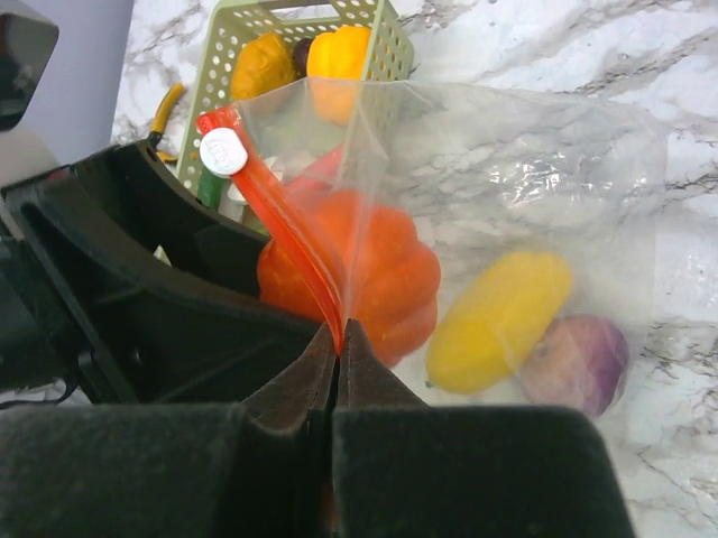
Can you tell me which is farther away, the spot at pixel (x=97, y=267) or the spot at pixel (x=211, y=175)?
the spot at pixel (x=211, y=175)

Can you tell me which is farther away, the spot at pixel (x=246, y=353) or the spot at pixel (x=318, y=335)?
the spot at pixel (x=246, y=353)

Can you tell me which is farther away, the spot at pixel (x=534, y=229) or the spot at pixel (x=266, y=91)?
the spot at pixel (x=266, y=91)

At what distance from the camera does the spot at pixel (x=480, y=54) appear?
roughly 391 millimeters

